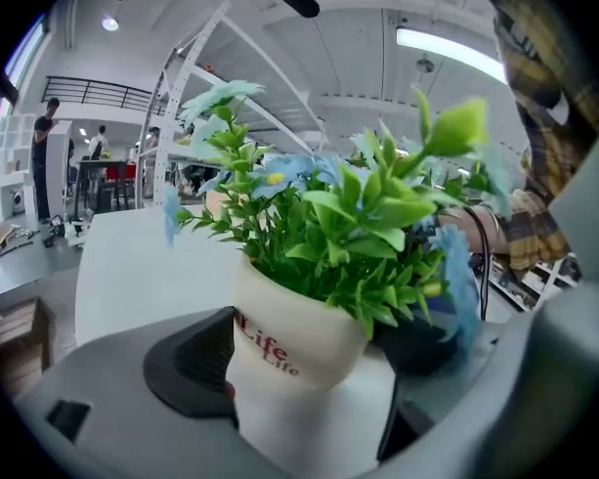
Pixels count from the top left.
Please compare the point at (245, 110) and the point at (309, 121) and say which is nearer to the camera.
point at (245, 110)

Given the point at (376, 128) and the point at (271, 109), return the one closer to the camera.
point at (271, 109)

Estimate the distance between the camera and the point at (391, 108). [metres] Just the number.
1.74

